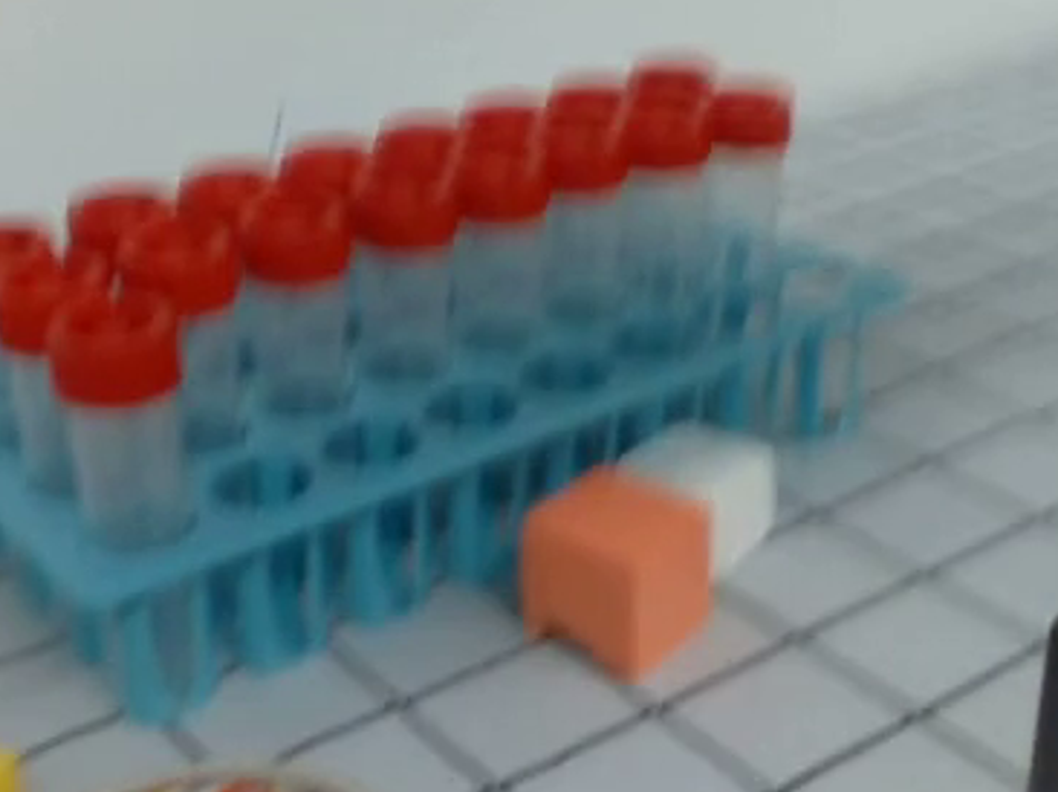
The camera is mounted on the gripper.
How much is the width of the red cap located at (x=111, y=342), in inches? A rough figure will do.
1in or so.
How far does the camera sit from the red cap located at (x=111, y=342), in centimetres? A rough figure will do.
About 39cm from the camera.
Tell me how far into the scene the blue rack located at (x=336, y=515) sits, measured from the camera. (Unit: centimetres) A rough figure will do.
The camera is 43cm from the blue rack located at (x=336, y=515).
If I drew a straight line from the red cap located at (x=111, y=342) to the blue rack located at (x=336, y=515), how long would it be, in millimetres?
Roughly 77mm.
